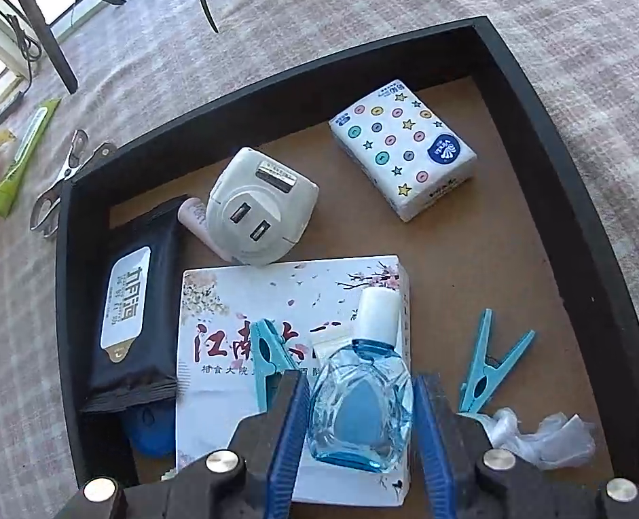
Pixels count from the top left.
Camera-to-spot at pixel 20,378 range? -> ~0.301m
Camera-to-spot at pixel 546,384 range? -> ~0.191m
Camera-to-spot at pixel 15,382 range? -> ~0.302m
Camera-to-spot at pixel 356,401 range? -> ~0.109m
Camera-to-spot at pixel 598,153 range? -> ~0.216m
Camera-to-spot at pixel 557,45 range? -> ~0.247m
